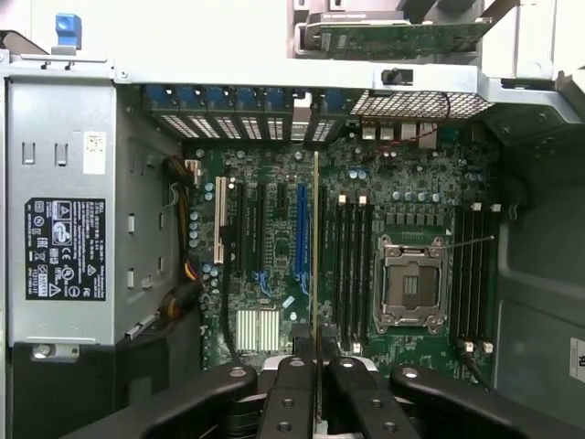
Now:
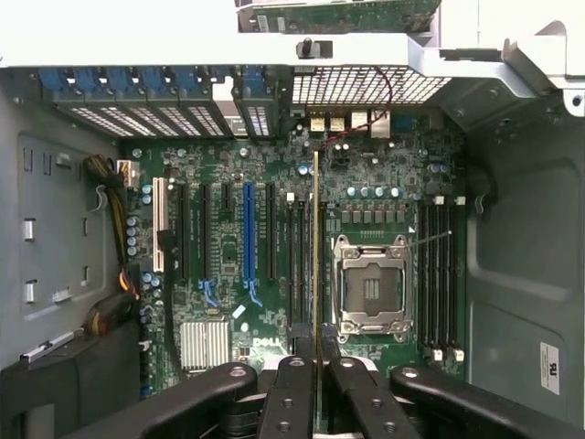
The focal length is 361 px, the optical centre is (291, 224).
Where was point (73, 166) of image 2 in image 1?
[156, 166]
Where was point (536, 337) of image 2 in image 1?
[565, 333]
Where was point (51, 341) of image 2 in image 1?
[141, 322]
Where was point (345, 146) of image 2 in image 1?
[393, 154]
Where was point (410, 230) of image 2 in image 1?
[447, 232]
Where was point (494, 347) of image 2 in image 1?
[522, 342]
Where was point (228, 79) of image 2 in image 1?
[308, 95]
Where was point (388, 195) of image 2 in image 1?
[428, 200]
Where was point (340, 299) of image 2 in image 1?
[381, 293]
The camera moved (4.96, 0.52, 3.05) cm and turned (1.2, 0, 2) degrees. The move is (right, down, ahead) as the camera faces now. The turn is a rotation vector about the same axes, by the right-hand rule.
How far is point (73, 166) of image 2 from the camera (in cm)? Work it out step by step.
Match in image 1: (156, 166)
Lens distortion: small
Corrected for the turn = (156, 166) rotated by (-1.2, 0, -2) degrees = (155, 178)
Parallax in x = 155 − 73 = 82 px
Pixels from centre = 155 − 291 = -136 px
Depth = (focal length × move right − pixels from centre × move ahead) / parallax = (361 × 4.96 − (-136) × 3.05) / 82 = (1790.56 − (-414.8)) / 82 = 2205.36 / 82 = 26.9 cm
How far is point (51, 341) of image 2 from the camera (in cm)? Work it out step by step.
Match in image 1: (141, 322)
Lens distortion: small
Corrected for the turn = (141, 322) rotated by (-1.2, 0, -2) degrees = (144, 335)
Parallax in x = 144 − 51 = 93 px
Pixels from centre = 144 − 291 = -147 px
Depth = (focal length × move right − pixels from centre × move ahead) / parallax = (361 × 4.96 − (-147) × 3.05) / 93 = (1790.56 − (-448.35)) / 93 = 2238.91 / 93 = 24.1 cm
